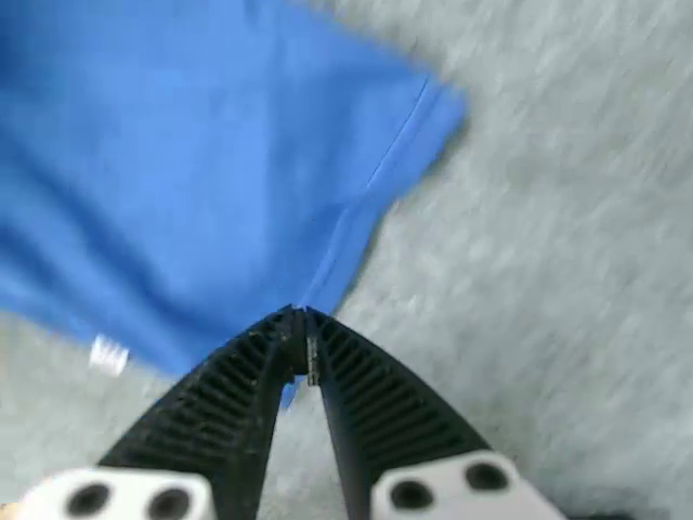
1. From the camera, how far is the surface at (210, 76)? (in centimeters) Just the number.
18.4
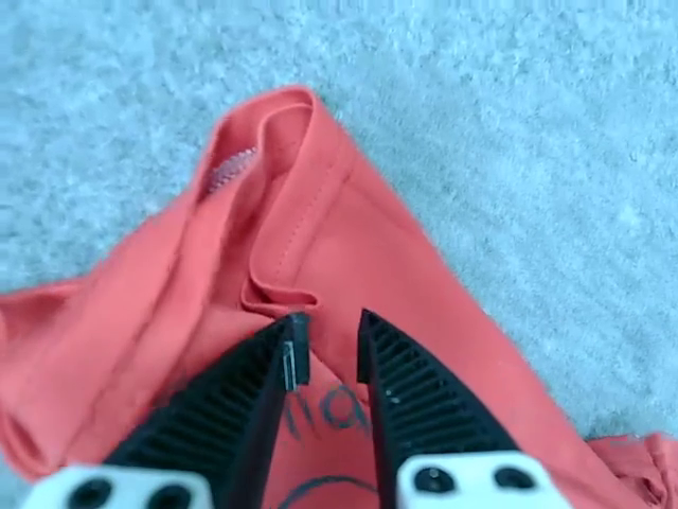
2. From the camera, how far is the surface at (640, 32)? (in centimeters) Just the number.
19.5
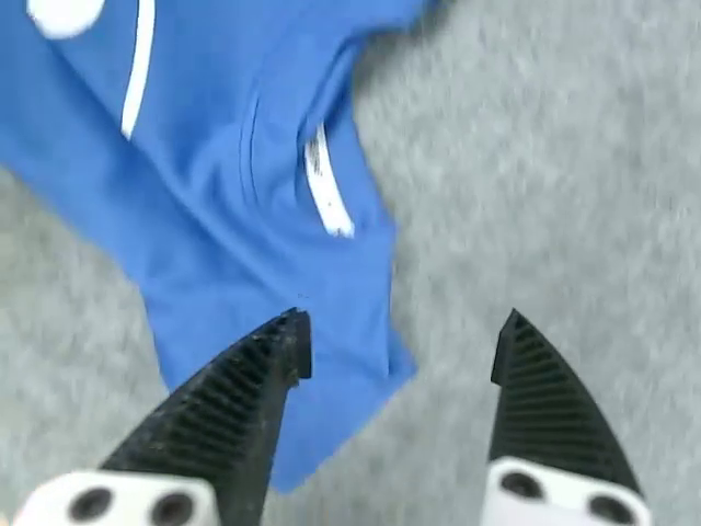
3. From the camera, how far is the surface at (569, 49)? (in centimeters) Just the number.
23.2
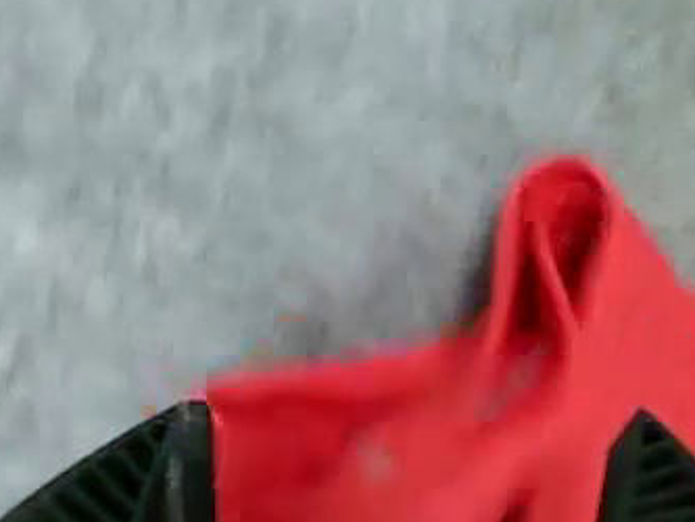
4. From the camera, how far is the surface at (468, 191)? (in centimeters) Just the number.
16.0
